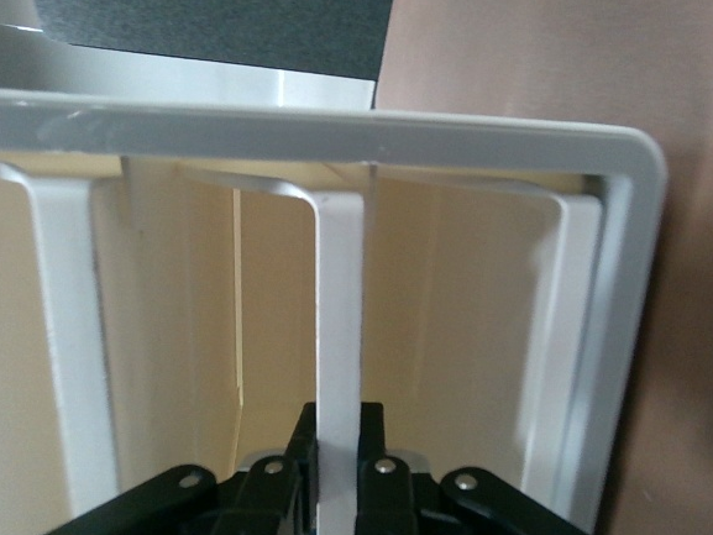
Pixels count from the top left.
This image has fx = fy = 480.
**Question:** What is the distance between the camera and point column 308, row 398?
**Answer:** Roughly 364 mm

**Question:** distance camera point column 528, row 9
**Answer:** Roughly 225 mm

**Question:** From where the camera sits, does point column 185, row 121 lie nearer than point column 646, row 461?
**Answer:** Yes

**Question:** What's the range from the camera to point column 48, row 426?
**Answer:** Roughly 172 mm

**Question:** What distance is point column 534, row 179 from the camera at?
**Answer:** Roughly 139 mm

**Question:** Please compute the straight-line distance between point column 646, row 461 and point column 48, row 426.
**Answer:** Roughly 201 mm

